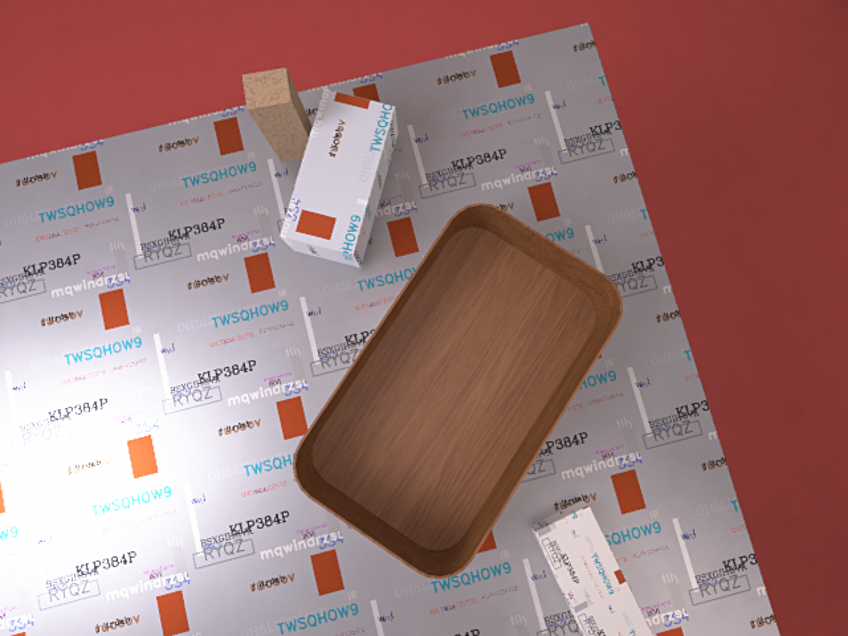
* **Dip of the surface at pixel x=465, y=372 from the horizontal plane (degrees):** 0
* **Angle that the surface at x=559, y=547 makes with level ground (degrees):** 0
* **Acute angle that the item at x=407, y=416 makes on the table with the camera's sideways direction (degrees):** 57
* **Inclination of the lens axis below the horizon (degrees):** 83
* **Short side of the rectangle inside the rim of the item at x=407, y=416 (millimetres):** 211
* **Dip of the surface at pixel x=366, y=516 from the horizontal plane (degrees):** 89
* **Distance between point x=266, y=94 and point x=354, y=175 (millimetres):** 123
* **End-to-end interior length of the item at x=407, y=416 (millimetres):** 366
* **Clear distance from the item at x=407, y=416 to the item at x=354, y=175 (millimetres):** 70
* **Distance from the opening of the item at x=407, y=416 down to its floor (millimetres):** 86
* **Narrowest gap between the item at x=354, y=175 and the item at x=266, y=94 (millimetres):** 6
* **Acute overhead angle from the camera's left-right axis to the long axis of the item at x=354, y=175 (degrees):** 75
